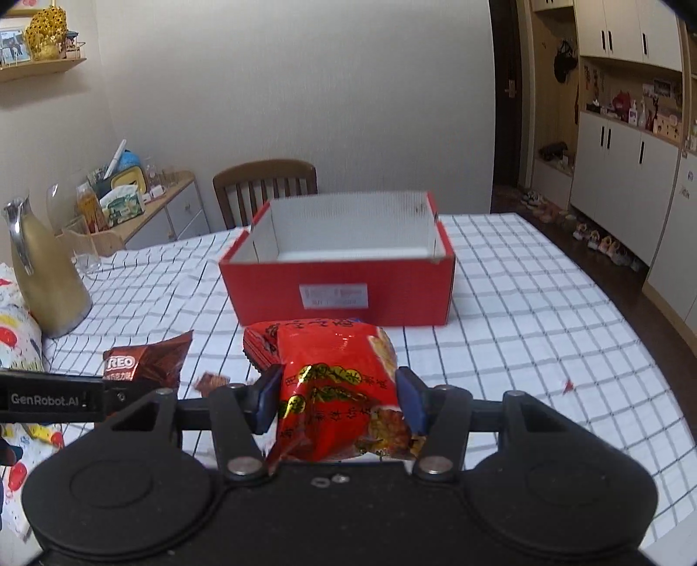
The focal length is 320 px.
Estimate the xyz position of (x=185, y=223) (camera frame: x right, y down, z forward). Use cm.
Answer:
(-58.2, -27.4, 108.9)

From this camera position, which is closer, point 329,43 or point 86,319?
point 86,319

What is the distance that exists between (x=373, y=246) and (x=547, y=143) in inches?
112.09

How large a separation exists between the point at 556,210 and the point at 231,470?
284.1 centimetres

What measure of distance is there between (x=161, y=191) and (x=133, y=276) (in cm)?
57.4

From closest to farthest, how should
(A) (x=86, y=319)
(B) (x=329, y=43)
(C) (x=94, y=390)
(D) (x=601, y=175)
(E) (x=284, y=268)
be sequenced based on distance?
(C) (x=94, y=390) → (E) (x=284, y=268) → (A) (x=86, y=319) → (B) (x=329, y=43) → (D) (x=601, y=175)

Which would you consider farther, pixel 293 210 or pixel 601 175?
pixel 601 175

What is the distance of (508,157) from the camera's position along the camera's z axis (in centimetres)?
257.4

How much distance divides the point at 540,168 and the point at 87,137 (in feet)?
10.42

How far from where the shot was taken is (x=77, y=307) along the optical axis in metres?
0.47

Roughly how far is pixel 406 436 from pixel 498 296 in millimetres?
364

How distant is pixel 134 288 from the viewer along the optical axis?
551 mm

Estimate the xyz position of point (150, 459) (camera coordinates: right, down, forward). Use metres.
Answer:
(-0.039, 0.033, 0.052)

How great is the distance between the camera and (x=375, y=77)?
990 mm

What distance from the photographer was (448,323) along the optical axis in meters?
0.40

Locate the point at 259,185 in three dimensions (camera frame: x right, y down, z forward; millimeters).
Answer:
(-330, -446, 1218)

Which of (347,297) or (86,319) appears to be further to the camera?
(86,319)

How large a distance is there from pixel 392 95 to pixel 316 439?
4.048ft

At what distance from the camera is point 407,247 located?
0.55m

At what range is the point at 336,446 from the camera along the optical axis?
4.73 inches

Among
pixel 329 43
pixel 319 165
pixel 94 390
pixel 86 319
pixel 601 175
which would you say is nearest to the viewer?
pixel 94 390

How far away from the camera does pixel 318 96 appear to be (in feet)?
3.38

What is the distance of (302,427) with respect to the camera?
11.3 cm
